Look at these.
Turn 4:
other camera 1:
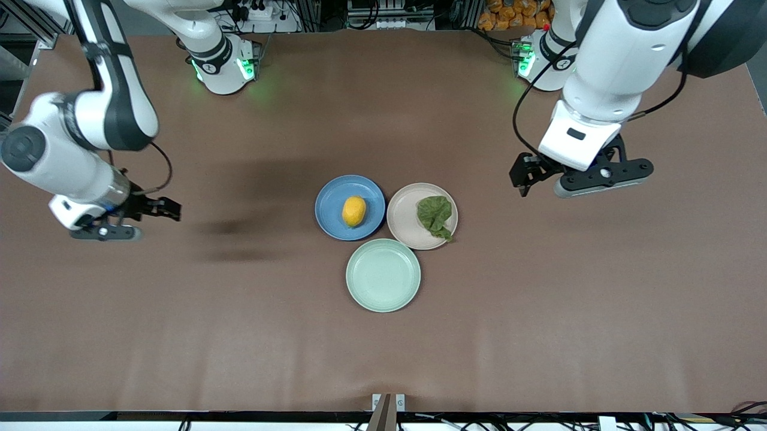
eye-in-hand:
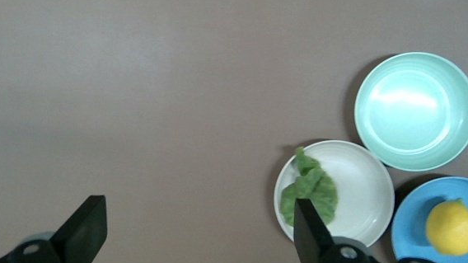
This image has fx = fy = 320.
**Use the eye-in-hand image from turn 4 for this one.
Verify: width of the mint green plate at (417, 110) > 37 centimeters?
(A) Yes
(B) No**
(B) No

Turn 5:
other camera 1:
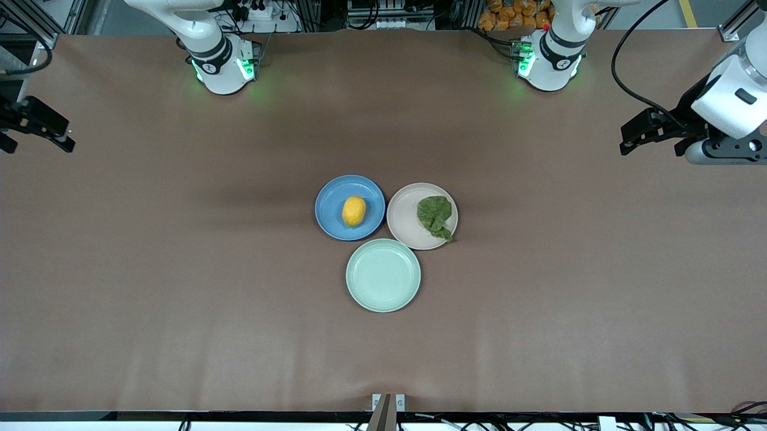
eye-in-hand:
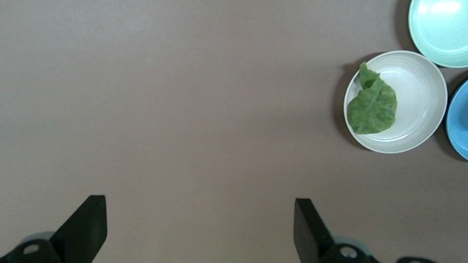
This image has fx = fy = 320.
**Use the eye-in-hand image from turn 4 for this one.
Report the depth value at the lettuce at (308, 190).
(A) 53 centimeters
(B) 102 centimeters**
(A) 53 centimeters

